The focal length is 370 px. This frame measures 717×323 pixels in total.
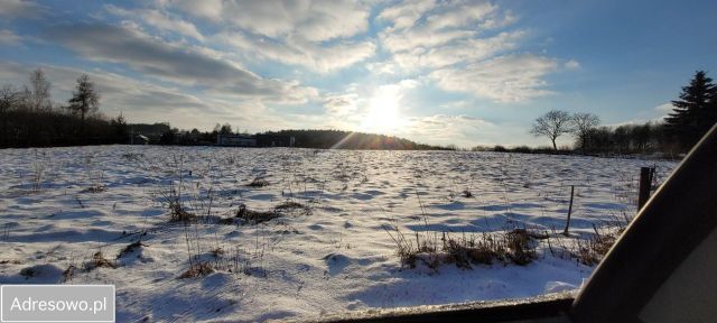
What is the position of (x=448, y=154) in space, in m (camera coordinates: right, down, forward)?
(6.53, -0.53, 26.75)

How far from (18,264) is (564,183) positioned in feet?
39.3

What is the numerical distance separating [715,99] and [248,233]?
165 feet

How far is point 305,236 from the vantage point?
15.2 ft

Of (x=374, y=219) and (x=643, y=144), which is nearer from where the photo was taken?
(x=374, y=219)

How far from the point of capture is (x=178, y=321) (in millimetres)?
2510

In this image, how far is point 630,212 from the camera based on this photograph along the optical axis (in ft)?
21.0

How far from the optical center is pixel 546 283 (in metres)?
3.19

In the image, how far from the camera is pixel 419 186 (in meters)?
9.62

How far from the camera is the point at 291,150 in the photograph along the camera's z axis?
92.5ft

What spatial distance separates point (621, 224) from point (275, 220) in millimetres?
4952

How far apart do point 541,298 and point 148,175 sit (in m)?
11.2

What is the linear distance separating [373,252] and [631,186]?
9189 mm

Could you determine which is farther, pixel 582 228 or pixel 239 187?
pixel 239 187

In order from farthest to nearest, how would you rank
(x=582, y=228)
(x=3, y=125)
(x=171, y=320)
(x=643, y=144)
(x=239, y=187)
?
1. (x=643, y=144)
2. (x=3, y=125)
3. (x=239, y=187)
4. (x=582, y=228)
5. (x=171, y=320)

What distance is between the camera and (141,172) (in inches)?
434

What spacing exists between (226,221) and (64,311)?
3384 millimetres

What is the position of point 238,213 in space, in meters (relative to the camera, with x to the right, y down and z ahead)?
(-1.82, 0.79, 5.59)

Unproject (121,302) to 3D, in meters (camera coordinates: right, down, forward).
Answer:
(-1.75, 1.04, 2.73)

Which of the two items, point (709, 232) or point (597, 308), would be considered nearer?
point (709, 232)

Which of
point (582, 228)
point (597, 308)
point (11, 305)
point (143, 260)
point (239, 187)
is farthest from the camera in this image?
point (239, 187)

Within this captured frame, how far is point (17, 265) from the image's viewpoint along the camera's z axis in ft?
11.1

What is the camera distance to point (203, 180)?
32.6ft
